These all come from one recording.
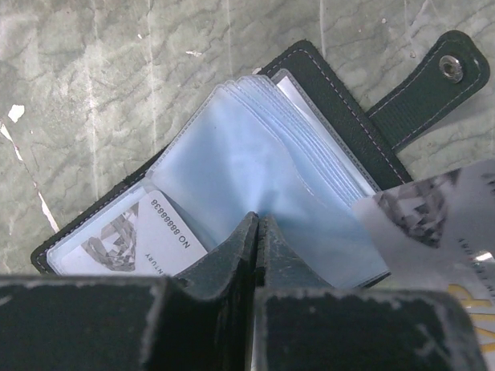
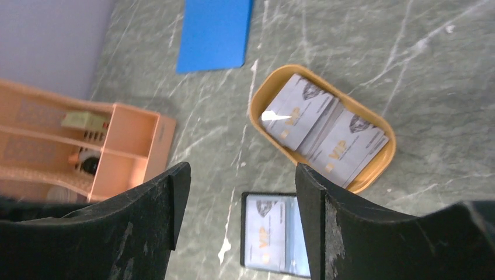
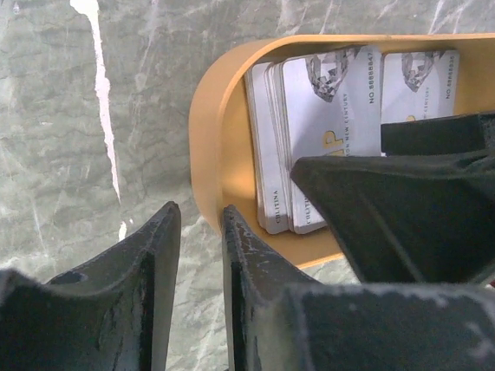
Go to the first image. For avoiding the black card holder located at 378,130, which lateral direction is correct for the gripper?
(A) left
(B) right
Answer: A
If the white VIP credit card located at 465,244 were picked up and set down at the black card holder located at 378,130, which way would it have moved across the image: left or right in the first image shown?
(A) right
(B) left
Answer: B
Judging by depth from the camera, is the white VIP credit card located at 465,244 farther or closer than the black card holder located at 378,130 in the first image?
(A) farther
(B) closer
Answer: B
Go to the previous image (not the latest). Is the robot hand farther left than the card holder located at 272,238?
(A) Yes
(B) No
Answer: A
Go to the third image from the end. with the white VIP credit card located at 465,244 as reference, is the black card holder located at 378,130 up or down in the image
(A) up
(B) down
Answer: A
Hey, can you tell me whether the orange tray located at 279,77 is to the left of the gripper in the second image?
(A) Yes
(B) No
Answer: B
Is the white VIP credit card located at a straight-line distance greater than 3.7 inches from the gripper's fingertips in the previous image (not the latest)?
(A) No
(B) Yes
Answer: B
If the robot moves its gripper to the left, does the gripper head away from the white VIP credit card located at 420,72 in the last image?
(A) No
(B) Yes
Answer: B
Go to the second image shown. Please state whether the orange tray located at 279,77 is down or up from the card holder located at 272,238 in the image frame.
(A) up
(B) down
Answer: A
